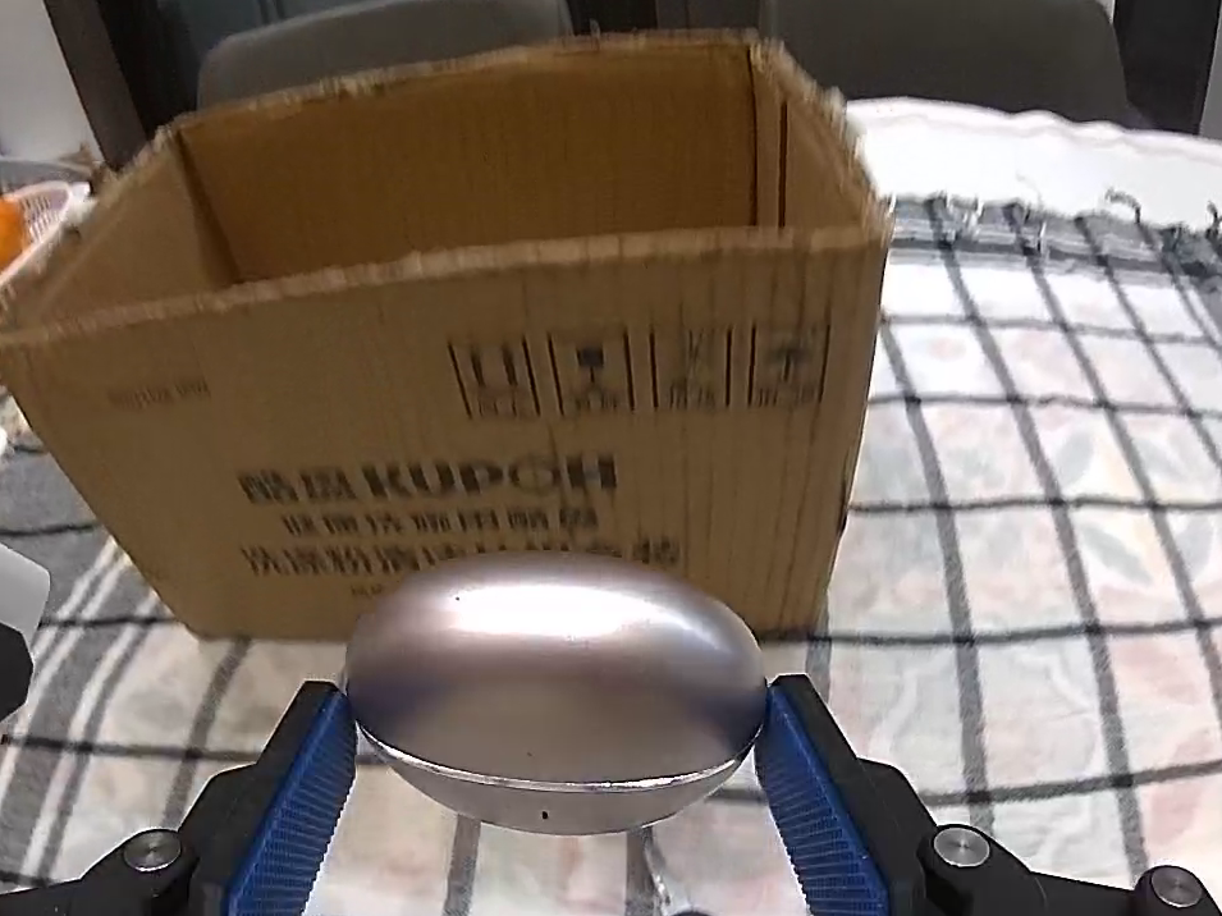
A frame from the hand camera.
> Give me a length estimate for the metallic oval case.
~6.2 centimetres
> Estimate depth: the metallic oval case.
~10.4 centimetres
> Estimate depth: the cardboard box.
~16.5 centimetres
